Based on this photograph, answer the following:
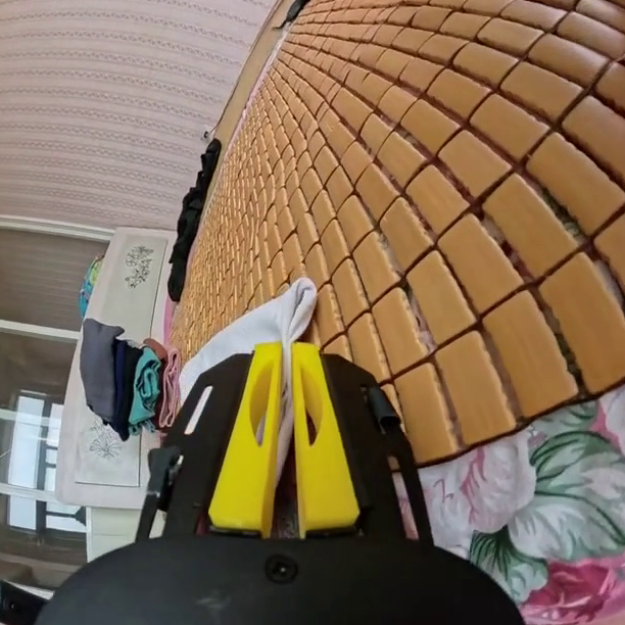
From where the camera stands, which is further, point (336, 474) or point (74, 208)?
point (74, 208)

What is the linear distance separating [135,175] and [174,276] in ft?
3.244

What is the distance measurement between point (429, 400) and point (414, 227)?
83 millimetres

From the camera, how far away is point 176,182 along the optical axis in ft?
5.738

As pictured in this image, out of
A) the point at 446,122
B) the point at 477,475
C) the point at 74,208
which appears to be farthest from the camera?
the point at 74,208

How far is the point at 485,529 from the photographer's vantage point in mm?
78

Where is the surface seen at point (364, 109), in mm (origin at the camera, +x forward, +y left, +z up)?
(191, -42, 154)

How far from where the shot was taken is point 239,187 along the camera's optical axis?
21.38 inches

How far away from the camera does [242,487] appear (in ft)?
0.195

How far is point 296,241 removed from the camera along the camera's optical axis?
10.07 inches

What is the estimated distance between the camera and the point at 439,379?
0.115 m

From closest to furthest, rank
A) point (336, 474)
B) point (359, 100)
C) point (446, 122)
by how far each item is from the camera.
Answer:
point (336, 474), point (446, 122), point (359, 100)

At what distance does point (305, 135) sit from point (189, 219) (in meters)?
0.982

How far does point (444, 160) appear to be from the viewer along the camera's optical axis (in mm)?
125

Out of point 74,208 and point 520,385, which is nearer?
point 520,385

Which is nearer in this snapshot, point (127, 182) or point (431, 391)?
point (431, 391)

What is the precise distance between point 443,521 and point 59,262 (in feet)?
8.217

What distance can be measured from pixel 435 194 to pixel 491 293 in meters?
0.058

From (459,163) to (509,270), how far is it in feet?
0.189

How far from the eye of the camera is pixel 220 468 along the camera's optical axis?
63mm

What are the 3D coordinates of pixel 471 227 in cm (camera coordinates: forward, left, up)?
(11.1, -6.7, 3.7)

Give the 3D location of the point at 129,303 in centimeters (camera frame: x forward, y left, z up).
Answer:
(156.7, 113.5, 7.8)

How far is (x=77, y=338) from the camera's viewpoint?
53.79 inches
